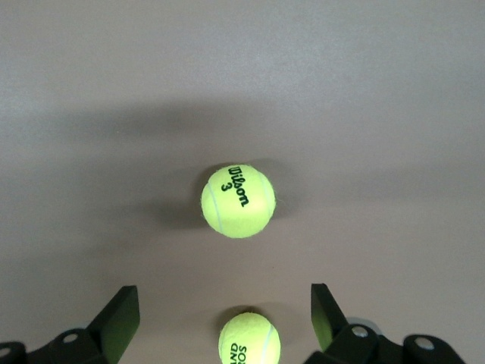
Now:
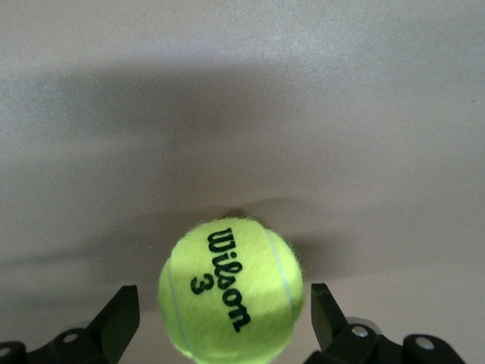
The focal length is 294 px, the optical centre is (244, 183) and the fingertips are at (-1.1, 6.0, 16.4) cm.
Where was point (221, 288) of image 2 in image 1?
[236, 188]
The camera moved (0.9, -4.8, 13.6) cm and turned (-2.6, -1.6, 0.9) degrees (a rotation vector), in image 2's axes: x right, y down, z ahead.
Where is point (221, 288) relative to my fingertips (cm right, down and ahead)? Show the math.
Same point in image 1: (236, 188)
Lens distortion: small
Without the rotation = (236, 188) rotated by (2.6, 1.6, -0.9) degrees = (244, 175)
Disparity in y = 175 − 288 = -113 px
Pixels from centre = 175 − 183 = -8 px
Depth = (focal length × move down − pixels from centre × move ahead) / disparity = (294 × (-4.8) − (-8) × 13.6) / (-113) = (-1411.2 − (-108.8)) / (-113) = -1302.4 / (-113) = 11.5 cm
Right of the camera = (x − centre x) × depth / focal length = (221 − 244) × 11.5 / 294 = -0.9 cm
Down from the camera = (y − centre y) × depth / focal length = (288 − 183) × 11.5 / 294 = 4.1 cm
From the fingertips = (right, down, depth) − fingertips = (-0.9, 4.1, 11.5) − (-1.1, 6.0, 16.4) = (0.2, -1.9, -4.9) cm
Between the fingers? no
